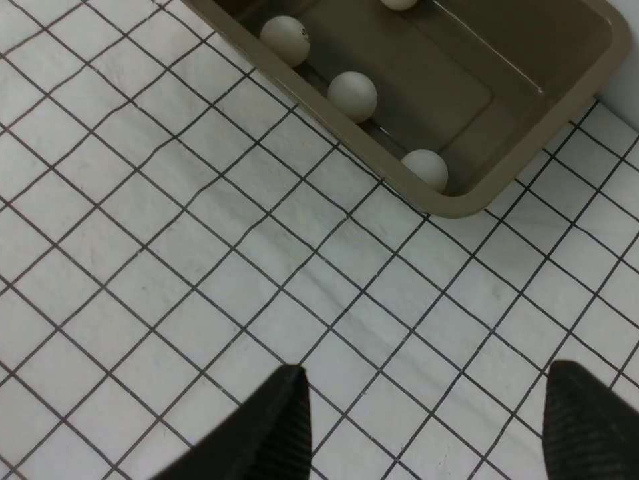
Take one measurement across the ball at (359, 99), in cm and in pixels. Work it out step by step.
Actual span: about 4.0 cm
Edge pixels: (335, 77), (374, 112)
Span in the image = sqrt((374 - 335)^2 + (112 - 77)^2) = 52 px
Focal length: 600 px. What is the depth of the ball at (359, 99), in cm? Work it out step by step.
Distance from the camera = focal length * actual span / span in the image = 600 * 4.0 / 52 = 46.2 cm
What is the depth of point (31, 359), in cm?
41.2
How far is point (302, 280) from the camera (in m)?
0.454
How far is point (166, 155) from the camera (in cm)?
47.1
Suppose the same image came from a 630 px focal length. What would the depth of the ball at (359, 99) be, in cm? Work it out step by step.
Distance from the camera = focal length * actual span / span in the image = 630 * 4.0 / 52 = 48.5 cm
